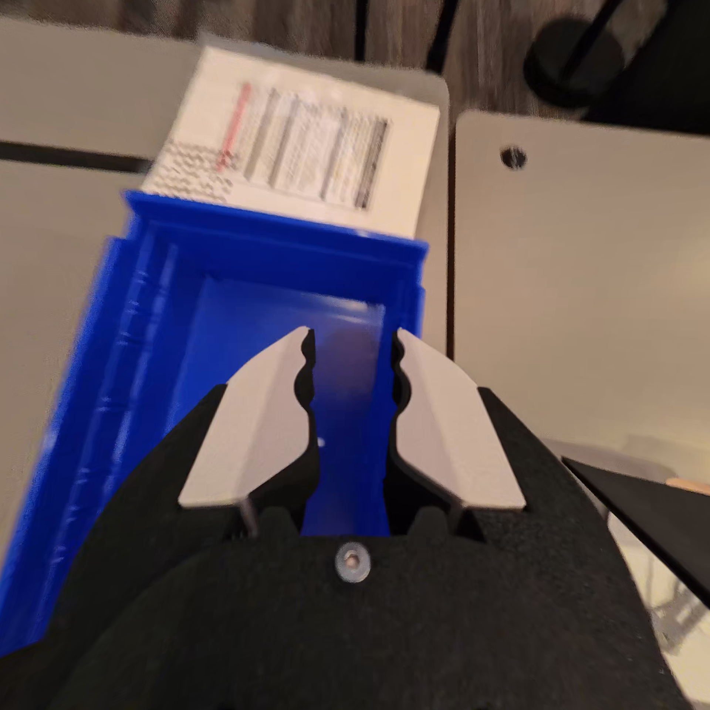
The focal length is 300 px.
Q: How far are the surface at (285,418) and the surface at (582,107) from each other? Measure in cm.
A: Around 183.9 cm.
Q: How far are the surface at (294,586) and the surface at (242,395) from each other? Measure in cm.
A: Around 5.4 cm.
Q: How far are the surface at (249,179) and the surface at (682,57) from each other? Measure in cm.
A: Around 67.0 cm.
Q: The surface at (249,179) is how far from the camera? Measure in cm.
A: 32.0 cm from the camera.
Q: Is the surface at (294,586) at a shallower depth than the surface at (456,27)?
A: Yep
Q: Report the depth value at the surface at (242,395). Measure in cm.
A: Roughly 8.8 cm.
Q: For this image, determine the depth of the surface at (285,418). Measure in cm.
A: Depth: 8.0 cm.
